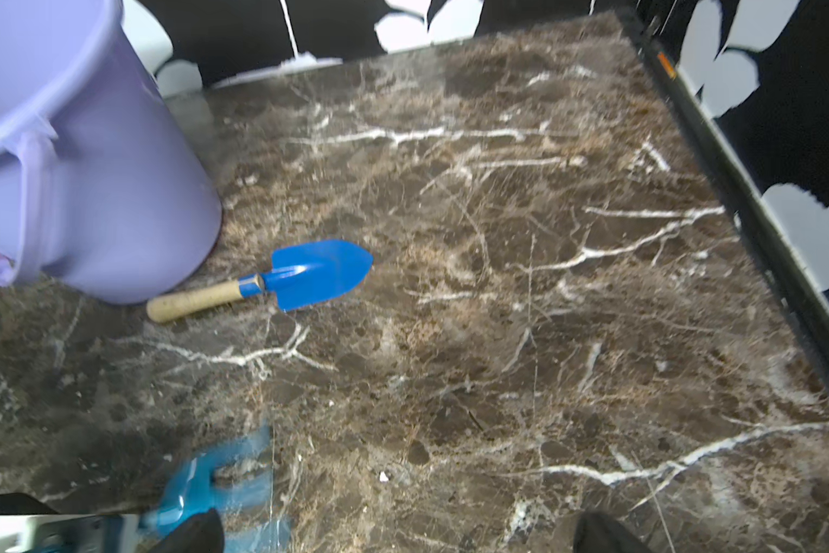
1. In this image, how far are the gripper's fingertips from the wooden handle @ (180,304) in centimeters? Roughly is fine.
around 32cm
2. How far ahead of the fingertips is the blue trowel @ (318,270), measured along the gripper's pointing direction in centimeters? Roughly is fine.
around 26cm
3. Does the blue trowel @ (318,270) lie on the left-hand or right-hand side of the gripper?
left
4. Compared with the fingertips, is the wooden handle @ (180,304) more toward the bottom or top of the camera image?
top
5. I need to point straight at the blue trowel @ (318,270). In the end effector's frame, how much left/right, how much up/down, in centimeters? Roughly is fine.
7cm left; 3cm down
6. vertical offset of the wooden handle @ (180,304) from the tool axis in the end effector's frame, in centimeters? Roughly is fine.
5cm down
